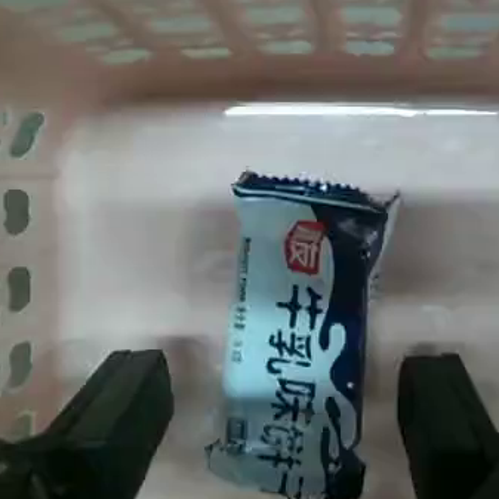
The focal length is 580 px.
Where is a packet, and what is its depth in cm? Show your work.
Pixel: (302, 330)
Edges: (278, 493), (316, 181)
Apparent size = sqrt((316 - 278)^2 + (493 - 181)^2) = 314 px
Real size ≈ 8.8 cm
Distance = focal length * real size / apparent size = 580 * 8.8 / 314 = 16.3 cm
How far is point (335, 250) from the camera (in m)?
0.16
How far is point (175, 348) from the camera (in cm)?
18.1
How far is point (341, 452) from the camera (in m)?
0.16
